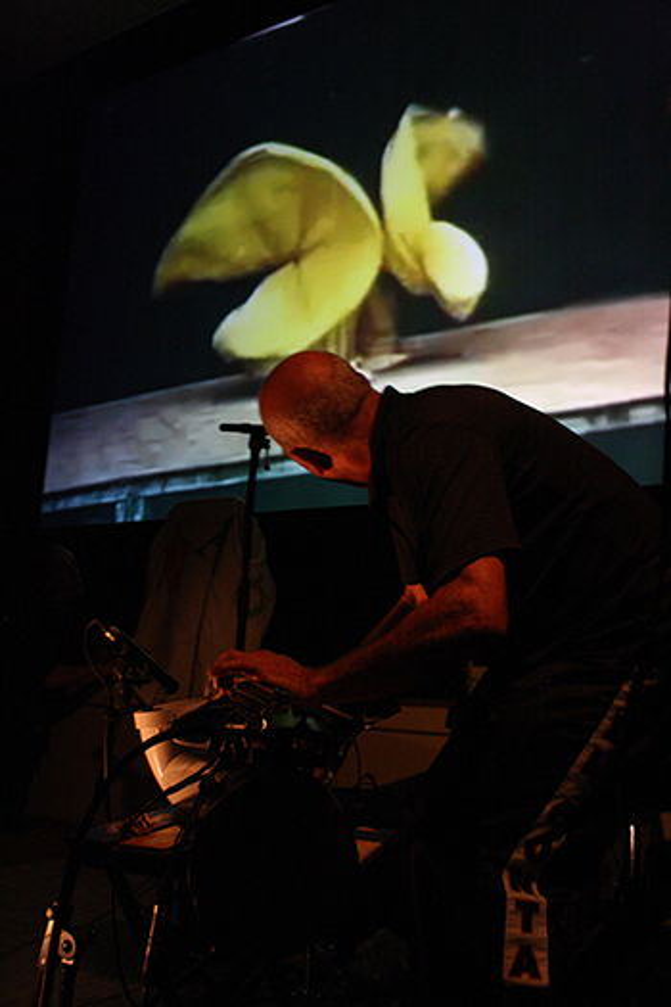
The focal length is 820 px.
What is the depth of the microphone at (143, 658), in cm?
148.5
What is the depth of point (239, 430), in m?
3.206
